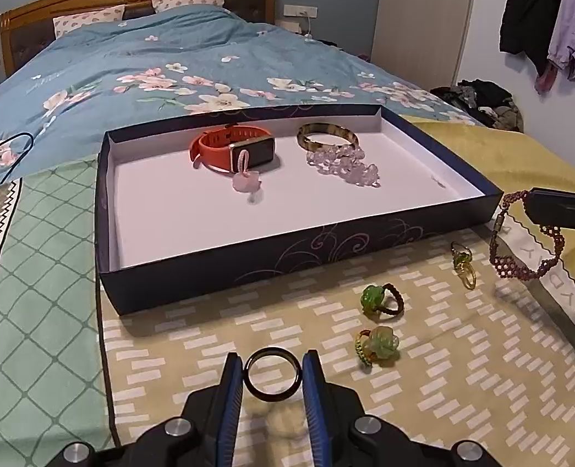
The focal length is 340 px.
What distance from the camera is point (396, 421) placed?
13.1 cm

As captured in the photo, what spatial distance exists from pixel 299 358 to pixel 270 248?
0.189 feet

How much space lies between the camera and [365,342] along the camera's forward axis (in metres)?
0.157

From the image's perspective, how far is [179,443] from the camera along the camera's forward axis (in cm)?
6.5

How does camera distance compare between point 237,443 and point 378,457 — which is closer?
point 378,457

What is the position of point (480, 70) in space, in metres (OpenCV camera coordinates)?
(1.126, -0.990, 1.584)

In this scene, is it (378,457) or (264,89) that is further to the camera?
(264,89)

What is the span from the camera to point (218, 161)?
0.266 metres

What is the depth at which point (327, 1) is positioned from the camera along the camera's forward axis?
82.09 inches

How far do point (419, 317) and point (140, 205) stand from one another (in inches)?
7.94

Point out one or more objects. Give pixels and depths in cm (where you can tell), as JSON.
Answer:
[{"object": "black ring", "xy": [271, 375]}, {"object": "purple beaded bracelet", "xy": [524, 246]}, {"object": "clear bead bracelet", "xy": [341, 166]}, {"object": "brown bangle", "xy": [328, 139]}, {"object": "orange watch", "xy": [234, 148], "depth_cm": 25.7}, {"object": "dark blue tray", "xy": [295, 252], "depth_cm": 18.4}]

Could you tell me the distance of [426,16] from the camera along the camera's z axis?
1808 millimetres

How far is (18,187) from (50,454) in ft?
0.845

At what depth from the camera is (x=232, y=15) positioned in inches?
66.12

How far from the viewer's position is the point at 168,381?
0.445ft

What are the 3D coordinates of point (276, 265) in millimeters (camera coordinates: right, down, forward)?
(-6, 18, 186)

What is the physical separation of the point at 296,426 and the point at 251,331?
54 mm
